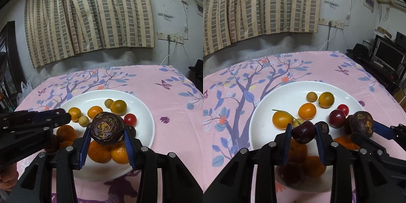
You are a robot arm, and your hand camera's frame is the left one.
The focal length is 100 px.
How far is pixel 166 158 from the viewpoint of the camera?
0.06 meters

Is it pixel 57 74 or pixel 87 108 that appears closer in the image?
pixel 87 108

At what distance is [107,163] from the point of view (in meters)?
0.14

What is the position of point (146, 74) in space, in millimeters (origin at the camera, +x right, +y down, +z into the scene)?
(207, -128, 403)

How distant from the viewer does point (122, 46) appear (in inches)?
30.16

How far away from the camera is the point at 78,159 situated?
64 mm

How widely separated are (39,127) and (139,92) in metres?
0.30

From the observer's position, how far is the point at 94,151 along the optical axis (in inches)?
5.45

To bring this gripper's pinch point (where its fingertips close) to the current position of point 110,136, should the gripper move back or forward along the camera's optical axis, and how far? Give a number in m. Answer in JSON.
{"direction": "back", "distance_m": 0.022}

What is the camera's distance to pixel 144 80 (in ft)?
1.19

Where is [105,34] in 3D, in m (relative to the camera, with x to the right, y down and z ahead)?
(0.026, -0.584, 0.691)

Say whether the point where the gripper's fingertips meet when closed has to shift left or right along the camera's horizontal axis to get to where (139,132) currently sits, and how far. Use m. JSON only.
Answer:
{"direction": "right", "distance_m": 0.070}

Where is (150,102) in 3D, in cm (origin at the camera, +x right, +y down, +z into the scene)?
(14.3, 0.3, 25.4)

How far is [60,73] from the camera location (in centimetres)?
108.0

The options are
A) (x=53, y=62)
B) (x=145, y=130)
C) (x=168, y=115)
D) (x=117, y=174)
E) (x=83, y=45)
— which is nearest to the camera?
(x=117, y=174)

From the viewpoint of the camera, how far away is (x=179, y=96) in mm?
241

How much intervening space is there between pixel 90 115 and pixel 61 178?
0.19 metres

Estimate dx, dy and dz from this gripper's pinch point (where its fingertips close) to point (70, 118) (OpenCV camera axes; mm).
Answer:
(-60, -15, 26)

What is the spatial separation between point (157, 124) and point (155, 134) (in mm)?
29

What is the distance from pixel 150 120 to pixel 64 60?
1.08 m

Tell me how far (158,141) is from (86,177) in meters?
0.15

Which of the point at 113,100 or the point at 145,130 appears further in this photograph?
the point at 113,100

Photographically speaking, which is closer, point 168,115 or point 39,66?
point 168,115

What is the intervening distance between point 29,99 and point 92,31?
2.333ft

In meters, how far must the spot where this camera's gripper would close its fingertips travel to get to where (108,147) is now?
0.04

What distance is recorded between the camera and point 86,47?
0.80 metres

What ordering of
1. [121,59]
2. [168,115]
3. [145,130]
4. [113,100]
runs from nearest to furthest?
[145,130] → [168,115] → [113,100] → [121,59]
